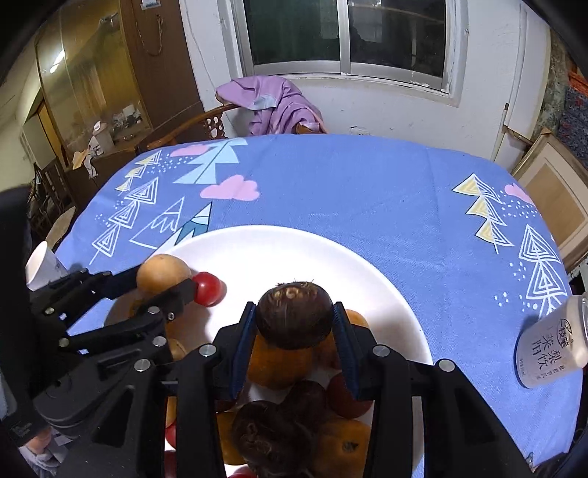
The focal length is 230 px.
[request] What is the distance between the point at (212,147) and the point at (267,301), measured point to point? I need it in millimetres. Number only.
[reply] 353
[request] From the camera's point of view, is the point at (315,385) more than 200 millimetres away?
[reply] No
[request] Quick one: depth of the point at (425,232)? I need it in millimetres. Number only.
[reply] 214
[request] From where the camera stands, is the point at (266,235) or the point at (317,295) closer?
[reply] point at (317,295)
[request] Guess how far the point at (267,301) is from the lens. I need it in millimetres. Number only.
[reply] 113
